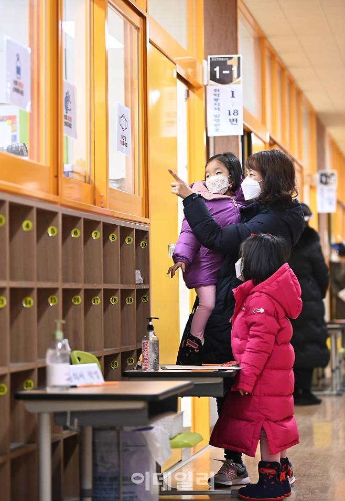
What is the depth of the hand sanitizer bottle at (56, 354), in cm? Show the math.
Edge pixels: (58, 319), (58, 388)
Physical span ≈ 21.9 cm
Apparent span = 388 - 319 = 69 px
Focal length ≈ 1250 px
Depth = focal length · physical span / apparent span = 1250 · 21.9 / 69 = 396.7 cm
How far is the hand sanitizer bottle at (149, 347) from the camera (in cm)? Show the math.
Edge pixels: (150, 316), (150, 371)
Physical span ≈ 23.6 cm
Apparent span = 371 - 316 = 55 px
Depth = focal length · physical span / apparent span = 1250 · 23.6 / 55 = 536.4 cm
